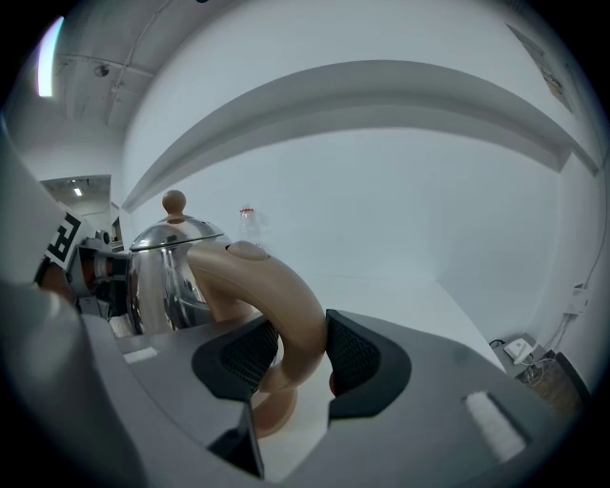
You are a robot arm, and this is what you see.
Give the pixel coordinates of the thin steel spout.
Not in this picture
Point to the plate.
Plate not visible
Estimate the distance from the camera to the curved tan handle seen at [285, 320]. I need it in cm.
Approx. 6.2cm
